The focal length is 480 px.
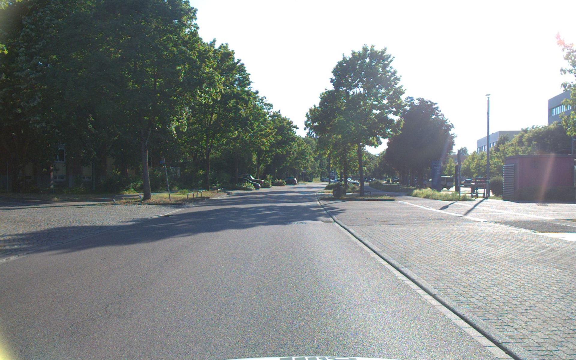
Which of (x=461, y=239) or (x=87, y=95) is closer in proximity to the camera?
(x=461, y=239)

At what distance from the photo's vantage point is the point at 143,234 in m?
13.6

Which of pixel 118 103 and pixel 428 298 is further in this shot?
pixel 118 103

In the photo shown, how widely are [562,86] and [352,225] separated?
7.66 meters

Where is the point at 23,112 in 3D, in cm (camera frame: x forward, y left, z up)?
(2567, 1425, 329)

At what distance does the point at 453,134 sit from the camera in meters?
64.7

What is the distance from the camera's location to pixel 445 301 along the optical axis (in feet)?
20.6

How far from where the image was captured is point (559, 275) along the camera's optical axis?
762 cm

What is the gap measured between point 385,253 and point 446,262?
1417mm

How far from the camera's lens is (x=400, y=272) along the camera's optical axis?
8201 mm

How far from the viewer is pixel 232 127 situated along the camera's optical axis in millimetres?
47137

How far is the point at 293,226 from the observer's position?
15869mm

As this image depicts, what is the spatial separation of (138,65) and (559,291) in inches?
1060

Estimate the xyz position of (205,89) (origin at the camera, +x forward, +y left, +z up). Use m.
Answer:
(27.46, 4.92, 4.71)

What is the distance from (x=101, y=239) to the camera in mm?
12710

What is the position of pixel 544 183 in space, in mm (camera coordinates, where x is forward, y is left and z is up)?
(33072, -17154, -442)

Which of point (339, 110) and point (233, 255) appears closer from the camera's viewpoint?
point (233, 255)

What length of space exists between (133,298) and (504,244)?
824cm

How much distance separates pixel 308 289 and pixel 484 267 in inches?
139

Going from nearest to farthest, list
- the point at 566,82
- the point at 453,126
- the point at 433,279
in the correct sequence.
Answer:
the point at 433,279 < the point at 566,82 < the point at 453,126

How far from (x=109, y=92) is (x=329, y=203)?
555 inches

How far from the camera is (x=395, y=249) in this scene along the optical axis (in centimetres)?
1095

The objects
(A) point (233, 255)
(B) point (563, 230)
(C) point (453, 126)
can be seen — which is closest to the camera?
(A) point (233, 255)
